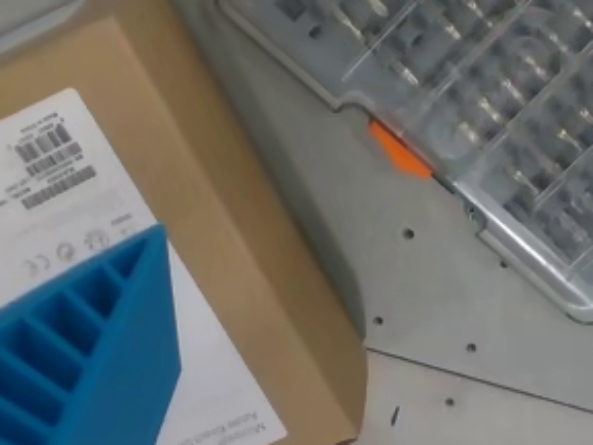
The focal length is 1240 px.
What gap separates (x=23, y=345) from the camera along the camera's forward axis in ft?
0.418

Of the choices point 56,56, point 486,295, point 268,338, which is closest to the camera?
point 56,56

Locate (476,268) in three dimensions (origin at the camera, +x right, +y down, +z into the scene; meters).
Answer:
(0.064, 0.016, 0.438)

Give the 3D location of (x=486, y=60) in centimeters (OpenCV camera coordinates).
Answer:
(6.0, -5.1, 38.8)

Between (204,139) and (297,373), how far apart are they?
0.078 m

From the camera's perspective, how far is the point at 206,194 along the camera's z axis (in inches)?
14.42

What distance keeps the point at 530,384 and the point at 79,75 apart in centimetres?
20.5

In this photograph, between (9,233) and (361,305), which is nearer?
(9,233)

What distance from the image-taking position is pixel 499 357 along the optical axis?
452 mm

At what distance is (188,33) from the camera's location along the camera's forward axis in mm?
403

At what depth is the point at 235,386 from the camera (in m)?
0.391

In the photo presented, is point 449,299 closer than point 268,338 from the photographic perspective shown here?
No

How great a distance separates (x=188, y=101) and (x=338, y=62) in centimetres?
5.1

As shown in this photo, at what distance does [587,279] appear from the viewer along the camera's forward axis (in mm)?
411

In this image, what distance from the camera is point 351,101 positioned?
0.396 metres

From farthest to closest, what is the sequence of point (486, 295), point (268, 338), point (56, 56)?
1. point (486, 295)
2. point (268, 338)
3. point (56, 56)

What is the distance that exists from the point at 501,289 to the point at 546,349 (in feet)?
0.101

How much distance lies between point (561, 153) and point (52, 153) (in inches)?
6.20

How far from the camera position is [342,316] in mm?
439

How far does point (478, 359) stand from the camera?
0.453 m

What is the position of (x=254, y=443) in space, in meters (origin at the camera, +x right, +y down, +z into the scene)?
(-0.013, 0.071, 0.399)

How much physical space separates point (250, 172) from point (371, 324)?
83 millimetres

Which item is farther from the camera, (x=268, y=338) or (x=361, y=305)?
(x=361, y=305)
